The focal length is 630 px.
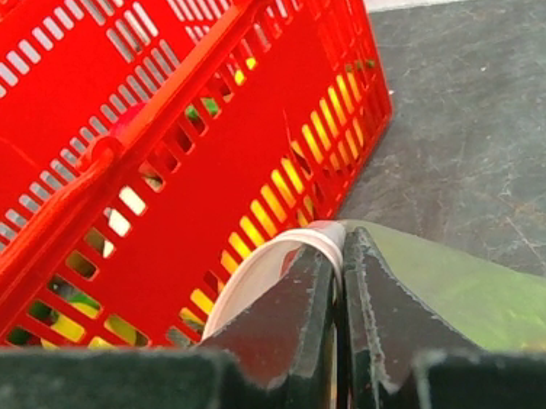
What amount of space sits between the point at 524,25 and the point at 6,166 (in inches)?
20.62

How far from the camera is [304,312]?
3.72 inches

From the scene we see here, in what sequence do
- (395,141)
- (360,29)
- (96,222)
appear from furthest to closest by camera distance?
(395,141) > (360,29) > (96,222)

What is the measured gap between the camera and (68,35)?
0.630 m

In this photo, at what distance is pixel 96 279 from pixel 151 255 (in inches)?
1.52

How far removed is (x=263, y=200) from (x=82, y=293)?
0.146m

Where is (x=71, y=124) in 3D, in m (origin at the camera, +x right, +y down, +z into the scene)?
(-0.196, -0.081, 0.643)

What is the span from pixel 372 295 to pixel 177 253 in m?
0.315

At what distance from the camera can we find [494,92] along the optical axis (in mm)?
574

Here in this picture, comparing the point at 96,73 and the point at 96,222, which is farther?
the point at 96,73

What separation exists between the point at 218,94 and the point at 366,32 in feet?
0.618

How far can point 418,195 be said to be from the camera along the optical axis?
1.769 feet

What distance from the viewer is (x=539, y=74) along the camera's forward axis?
1.842ft

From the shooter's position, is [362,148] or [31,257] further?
[362,148]

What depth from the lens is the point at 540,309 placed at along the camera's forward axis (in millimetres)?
417

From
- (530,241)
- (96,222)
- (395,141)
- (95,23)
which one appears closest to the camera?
(96,222)

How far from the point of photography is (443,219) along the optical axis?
20.09 inches

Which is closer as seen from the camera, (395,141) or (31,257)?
(31,257)

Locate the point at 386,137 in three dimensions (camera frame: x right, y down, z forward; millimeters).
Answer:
(113, -66, 604)

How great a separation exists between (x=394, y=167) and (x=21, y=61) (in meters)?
0.371

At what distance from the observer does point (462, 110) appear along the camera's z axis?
1.902 feet

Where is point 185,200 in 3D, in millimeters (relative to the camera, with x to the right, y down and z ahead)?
(-53, -3, 401)

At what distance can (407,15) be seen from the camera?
723 millimetres
